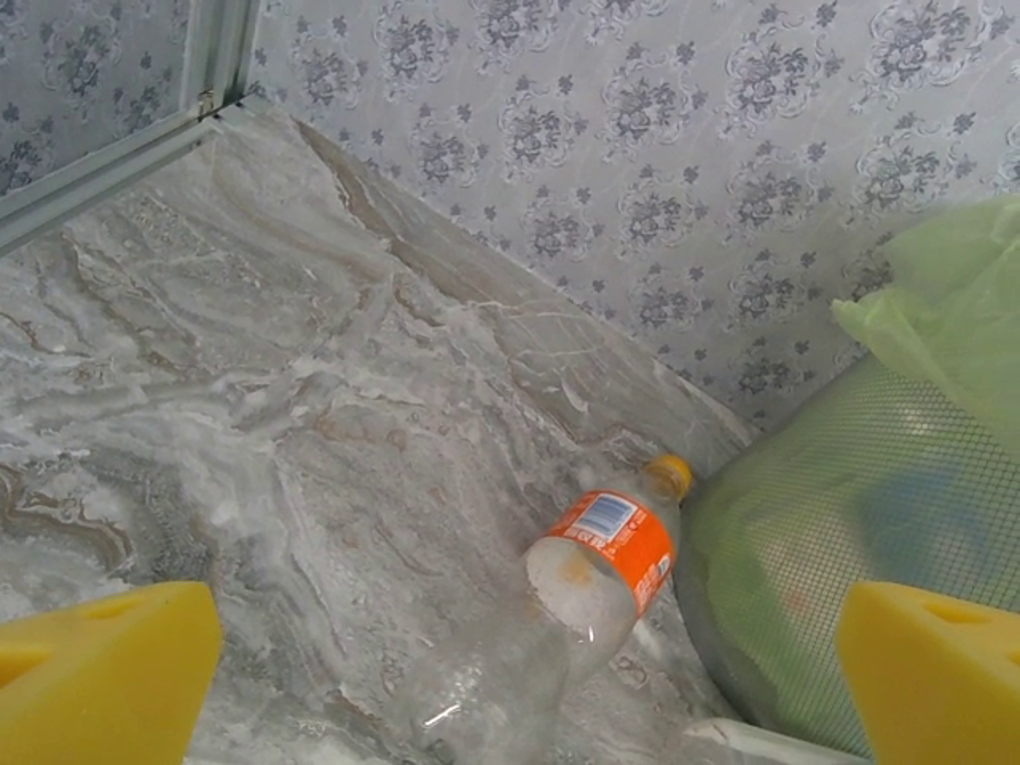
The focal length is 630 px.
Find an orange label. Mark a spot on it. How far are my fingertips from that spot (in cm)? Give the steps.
Where the fingertips would meet: pixel (526, 618), depth ~ 9.3 cm
Orange label: pixel (603, 521), depth ~ 34.8 cm
Ahead = object depth - fingertip depth = 34.8 - 9.3 = 25.5 cm
Right of the fingertips ~ 4.6 cm
Down from the fingertips ~ 4.2 cm
Distance = sqrt(ahead**2 + right**2 + down**2) = sqrt(25.5**2 + 4.6**2 + 4.2**2) = 26.2 cm
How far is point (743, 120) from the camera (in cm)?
44.1
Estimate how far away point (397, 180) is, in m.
0.56
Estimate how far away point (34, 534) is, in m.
0.28
